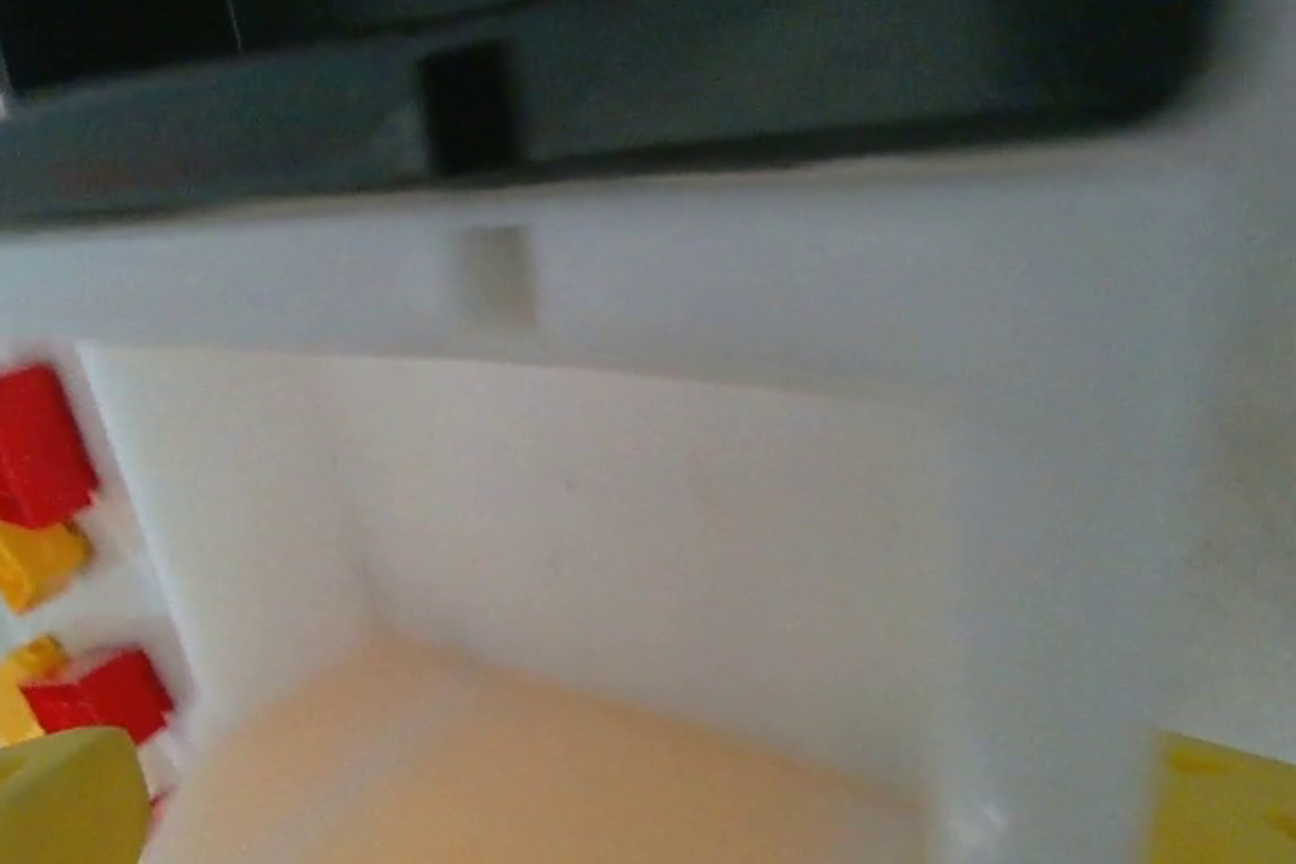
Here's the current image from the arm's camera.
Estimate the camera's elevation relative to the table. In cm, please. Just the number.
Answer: 11.8
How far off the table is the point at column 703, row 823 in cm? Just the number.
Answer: 1.7
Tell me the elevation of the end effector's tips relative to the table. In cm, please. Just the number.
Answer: 6.2
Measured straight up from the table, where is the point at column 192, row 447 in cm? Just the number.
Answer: 2.8
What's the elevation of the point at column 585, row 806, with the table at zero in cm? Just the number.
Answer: 2.3
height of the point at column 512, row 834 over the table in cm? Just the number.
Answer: 3.3
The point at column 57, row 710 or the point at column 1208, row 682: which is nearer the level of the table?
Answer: point at column 1208, row 682
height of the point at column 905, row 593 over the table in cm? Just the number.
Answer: 0.0
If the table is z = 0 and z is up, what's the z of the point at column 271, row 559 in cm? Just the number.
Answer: 2.0
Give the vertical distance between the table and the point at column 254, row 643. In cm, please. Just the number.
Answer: 2.9
